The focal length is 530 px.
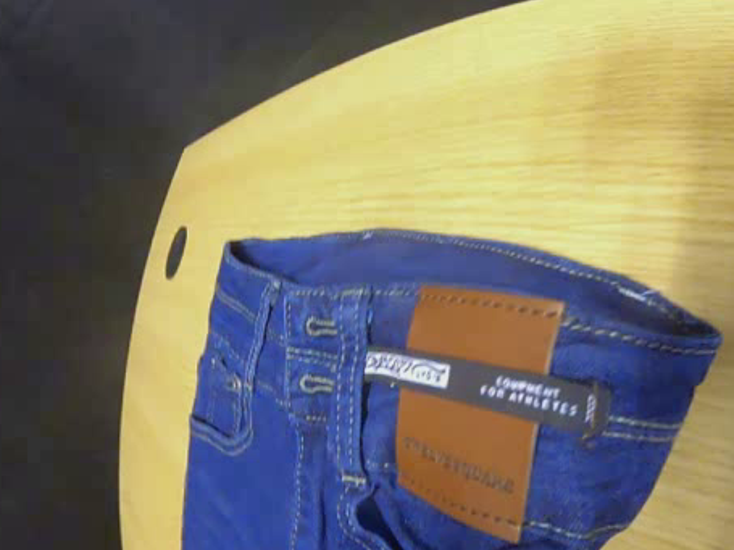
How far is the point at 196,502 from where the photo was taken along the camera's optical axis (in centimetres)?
30.4

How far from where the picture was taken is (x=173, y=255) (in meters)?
0.46

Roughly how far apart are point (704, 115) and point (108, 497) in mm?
666

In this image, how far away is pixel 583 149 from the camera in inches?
6.17

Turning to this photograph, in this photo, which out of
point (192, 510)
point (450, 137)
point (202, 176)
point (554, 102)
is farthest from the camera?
point (202, 176)

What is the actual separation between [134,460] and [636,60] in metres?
0.54

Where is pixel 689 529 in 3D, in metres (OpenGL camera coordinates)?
(0.079, -0.070, -0.095)

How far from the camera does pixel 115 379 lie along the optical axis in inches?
20.87

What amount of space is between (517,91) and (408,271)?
9.2 cm

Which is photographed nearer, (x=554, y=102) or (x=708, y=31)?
(x=708, y=31)

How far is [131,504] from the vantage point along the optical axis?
472mm

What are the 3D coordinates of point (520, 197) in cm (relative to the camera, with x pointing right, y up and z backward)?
(5.1, 3.1, -17.1)

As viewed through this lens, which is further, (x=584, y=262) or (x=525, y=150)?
(x=525, y=150)

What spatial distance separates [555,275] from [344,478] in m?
0.11

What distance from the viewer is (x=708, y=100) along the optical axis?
12.6cm

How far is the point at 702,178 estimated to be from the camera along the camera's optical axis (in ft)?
0.40

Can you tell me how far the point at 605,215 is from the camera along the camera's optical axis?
0.14m

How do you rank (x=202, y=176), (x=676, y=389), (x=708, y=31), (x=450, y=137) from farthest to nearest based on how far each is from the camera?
(x=202, y=176)
(x=450, y=137)
(x=708, y=31)
(x=676, y=389)

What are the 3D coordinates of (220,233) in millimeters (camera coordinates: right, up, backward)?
(-111, 39, -380)

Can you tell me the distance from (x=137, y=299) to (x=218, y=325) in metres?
0.30

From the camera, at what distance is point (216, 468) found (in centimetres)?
28.1

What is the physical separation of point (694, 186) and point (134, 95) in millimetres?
551

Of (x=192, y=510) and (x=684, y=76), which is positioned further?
(x=192, y=510)
